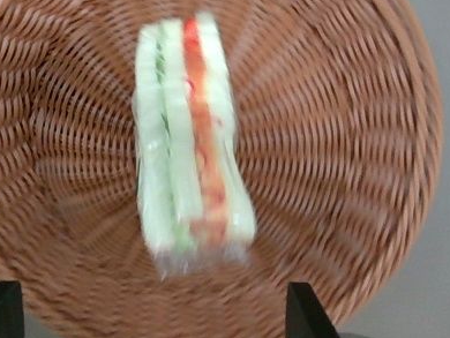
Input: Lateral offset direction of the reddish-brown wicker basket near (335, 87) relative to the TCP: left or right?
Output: right
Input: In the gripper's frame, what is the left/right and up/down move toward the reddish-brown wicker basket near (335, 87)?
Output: 4.2 in to the right / 2.7 in up
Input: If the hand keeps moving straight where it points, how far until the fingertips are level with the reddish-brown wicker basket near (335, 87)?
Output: 5.5 in
